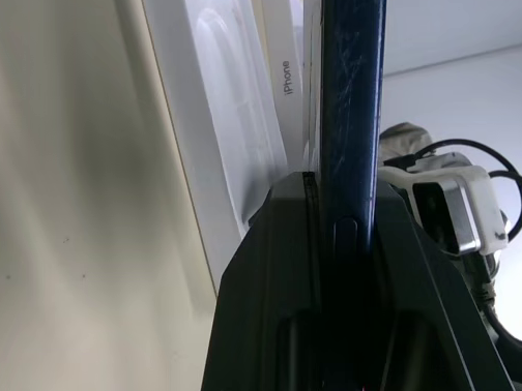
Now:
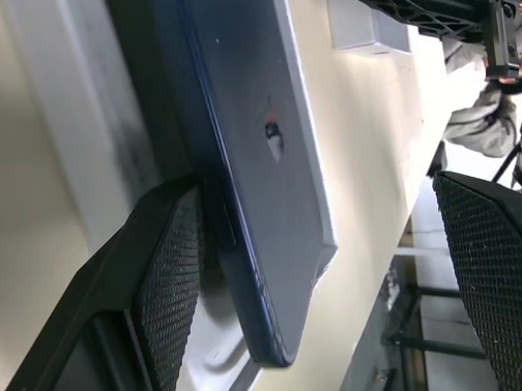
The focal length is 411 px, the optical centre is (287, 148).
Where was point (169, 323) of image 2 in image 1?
on the gripper
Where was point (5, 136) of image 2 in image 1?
[101, 222]
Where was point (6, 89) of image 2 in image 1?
[104, 193]
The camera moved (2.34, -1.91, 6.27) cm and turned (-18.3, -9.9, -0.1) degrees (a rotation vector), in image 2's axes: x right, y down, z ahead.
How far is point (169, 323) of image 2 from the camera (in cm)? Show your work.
In image 1: it moves with the camera, so can't triangulate
Depth by eye ≈ 7.1 cm
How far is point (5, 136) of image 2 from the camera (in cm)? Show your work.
In image 1: (101, 222)
Lens distortion: small
Corrected for the turn = (101, 222) rotated by (18.3, 9.9, 0.1) degrees = (182, 89)
Shift in x = 182 − 5 = 177 px
Pixels from centre = 182 − 287 = -105 px
Depth = (focal length × move right − pixels from centre × move ahead) / shift = (411 × 2.34 − (-105) × 6.27) / 177 = (961.74 − (-658.35)) / 177 = 1620.09 / 177 = 9.2 cm
